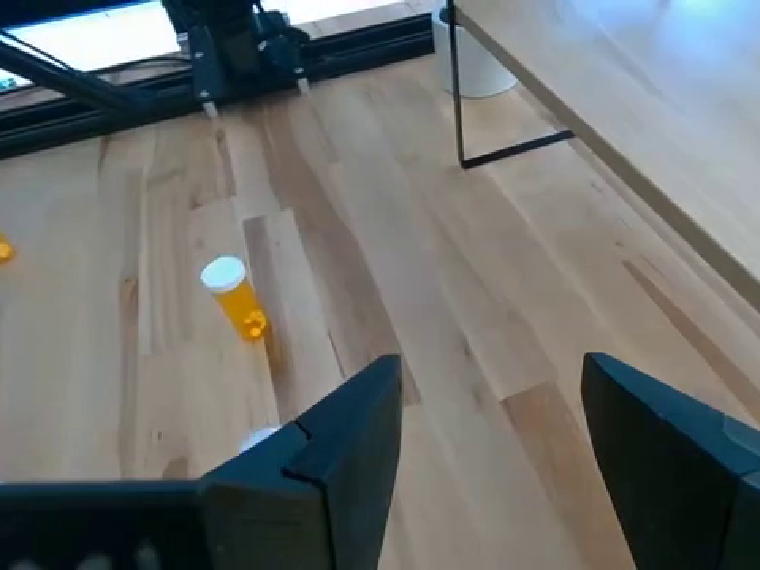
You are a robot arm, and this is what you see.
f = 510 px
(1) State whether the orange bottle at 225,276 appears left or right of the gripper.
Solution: left
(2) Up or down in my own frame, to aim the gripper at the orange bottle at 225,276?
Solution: down
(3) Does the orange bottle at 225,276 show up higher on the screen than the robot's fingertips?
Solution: yes
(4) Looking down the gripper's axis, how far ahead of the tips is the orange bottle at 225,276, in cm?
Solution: around 20.7 cm
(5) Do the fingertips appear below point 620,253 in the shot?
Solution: yes
